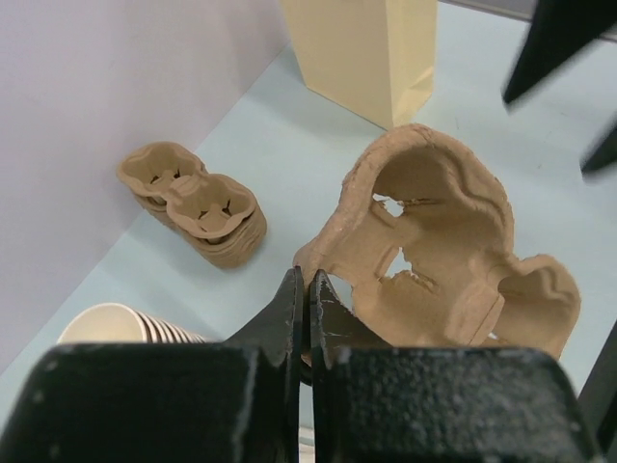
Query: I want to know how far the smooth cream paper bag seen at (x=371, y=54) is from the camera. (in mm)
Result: 518mm.
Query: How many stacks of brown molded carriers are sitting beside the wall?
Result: One
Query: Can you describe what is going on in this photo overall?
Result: A dark gripper is holding a brown molded-pulp cup carrier above a pale surface. Behind it is a stack of similar carriers, with a row of nested pale cups at the lower left and a cream, bag-like object near the top. Blurry dark shapes poke in at the upper right.
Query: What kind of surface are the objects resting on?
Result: They are on a flat, pale bluish-white surface beside a plain light grey wall.
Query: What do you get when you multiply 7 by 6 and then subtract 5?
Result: 37
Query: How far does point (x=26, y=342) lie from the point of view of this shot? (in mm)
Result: 623mm.
